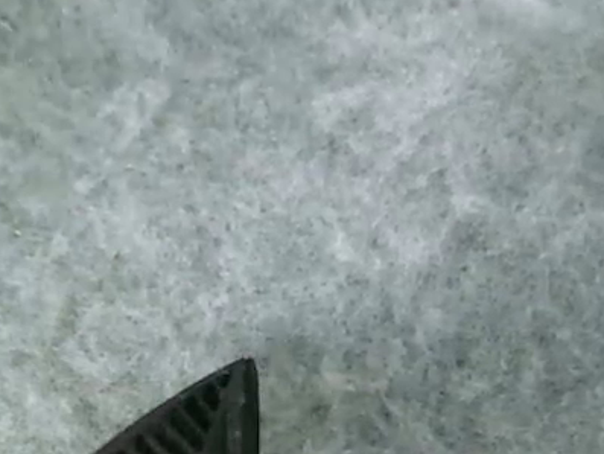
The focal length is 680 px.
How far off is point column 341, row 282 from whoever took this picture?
0.130 m
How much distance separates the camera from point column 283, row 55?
0.128 m
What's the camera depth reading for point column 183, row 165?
0.127 m
